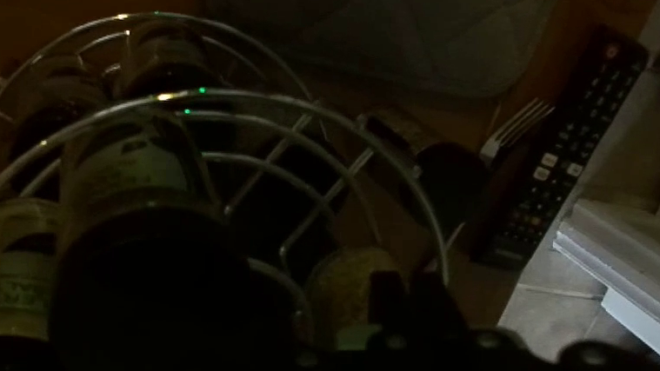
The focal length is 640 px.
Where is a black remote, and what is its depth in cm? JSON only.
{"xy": [610, 68], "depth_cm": 39.5}
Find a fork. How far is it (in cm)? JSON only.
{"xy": [532, 113], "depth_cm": 40.8}
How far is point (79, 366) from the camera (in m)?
0.14
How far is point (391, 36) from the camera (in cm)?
36.1
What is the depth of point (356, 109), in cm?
38.2
